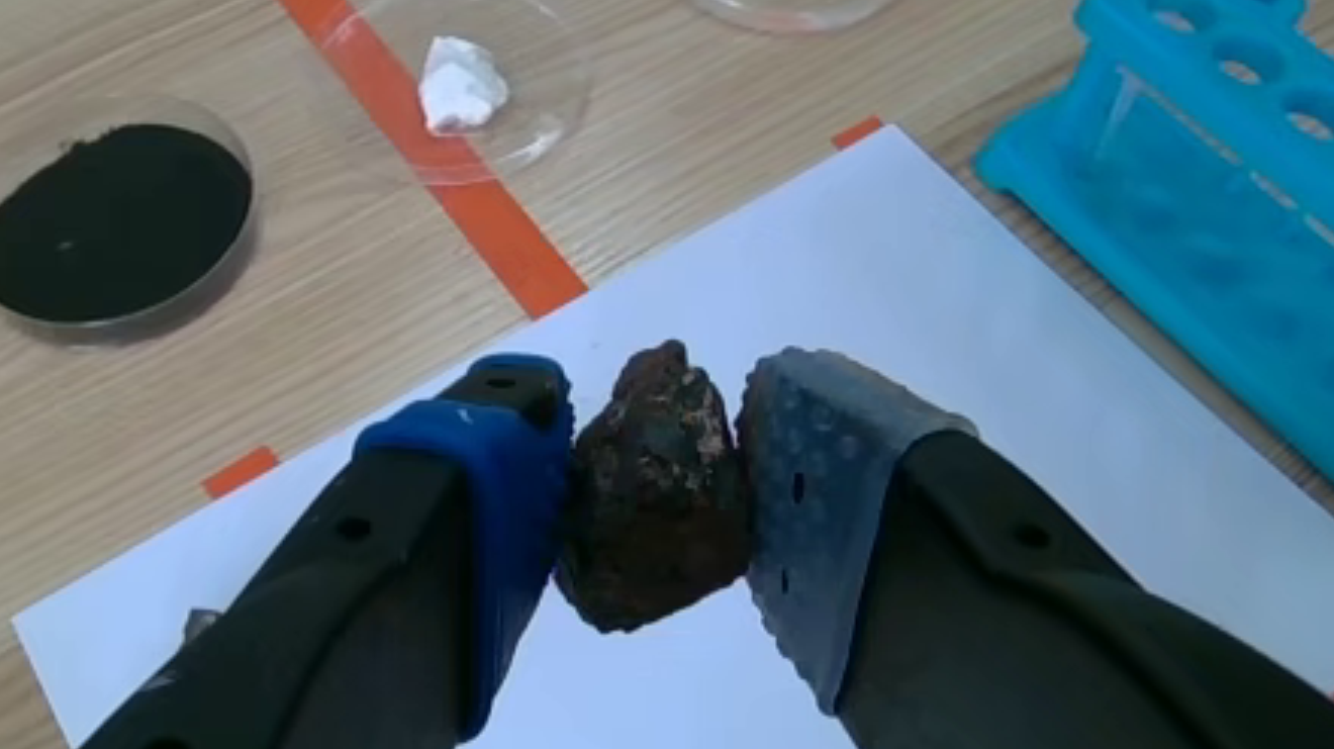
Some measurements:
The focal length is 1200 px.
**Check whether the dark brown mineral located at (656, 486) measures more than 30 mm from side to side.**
nope

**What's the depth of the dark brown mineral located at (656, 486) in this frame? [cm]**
12.7 cm

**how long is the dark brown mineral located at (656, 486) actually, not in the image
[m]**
0.030 m

